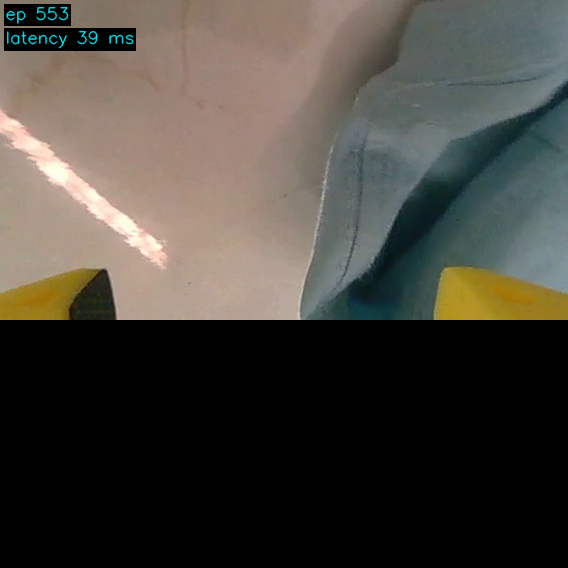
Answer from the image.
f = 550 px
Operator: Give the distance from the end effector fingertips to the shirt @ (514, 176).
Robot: 6.9 cm
